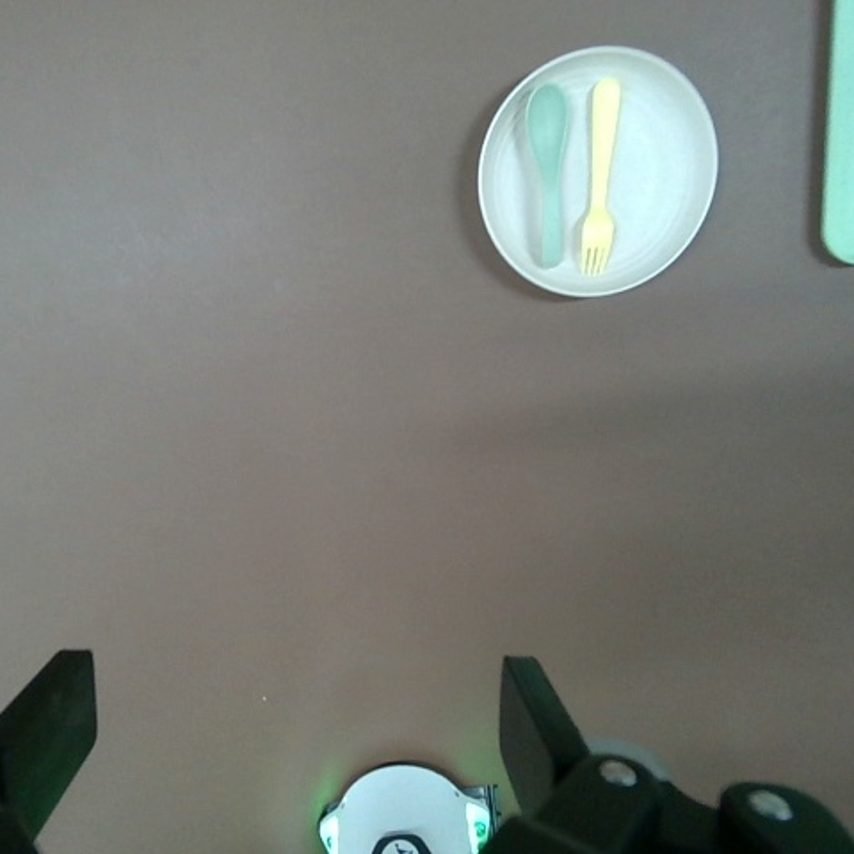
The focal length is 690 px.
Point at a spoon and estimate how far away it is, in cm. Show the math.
Position in the image: (547, 116)
Edges: (547, 84), (547, 267)
Size in the image = 267 - 84 = 183 px
Physical size ≈ 15.0 cm
Distance = focal length * physical size / size in the image = 690 * 15.0 / 183 = 56.6 cm
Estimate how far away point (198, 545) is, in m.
0.699
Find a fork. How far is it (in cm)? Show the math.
Position in the image: (607, 93)
Edges: (595, 275), (606, 79)
Size in the image = sqrt((606 - 595)^2 + (275 - 79)^2) = 196 px
Physical size ≈ 16.1 cm
Distance = focal length * physical size / size in the image = 690 * 16.1 / 196 = 56.7 cm
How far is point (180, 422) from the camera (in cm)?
66.9
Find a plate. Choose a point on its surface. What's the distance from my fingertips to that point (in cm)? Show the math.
Where the fingertips would meet: at (298, 695), depth ≈ 16.4 cm
Plate: at (666, 155), depth ≈ 59.1 cm
Ahead = object depth - fingertip depth = 59.1 - 16.4 = 42.7 cm
Right of the fingertips ≈ 29.1 cm
Down from the fingertips ≈ -30.3 cm
Straight-line distance = sqrt(ahead^2 + right^2 + down^2) = sqrt(42.7^2 + 29.1^2 + (-30.3)^2) = 59.9 cm
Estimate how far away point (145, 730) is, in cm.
75.5
